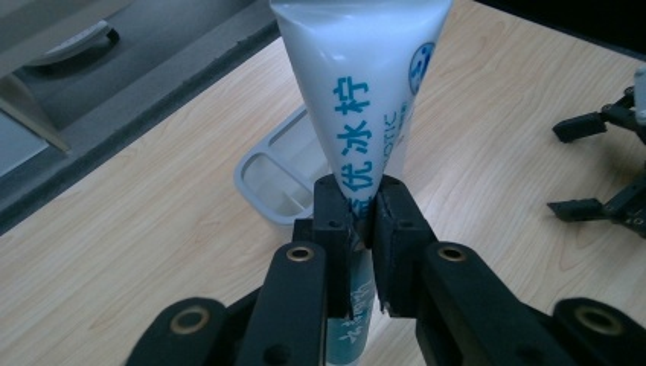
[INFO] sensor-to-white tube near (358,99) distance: 6.8 cm
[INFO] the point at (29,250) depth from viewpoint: 37.2 cm
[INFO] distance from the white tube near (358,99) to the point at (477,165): 32.6 cm
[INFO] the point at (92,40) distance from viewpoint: 151.4 cm
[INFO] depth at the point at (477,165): 35.3 cm
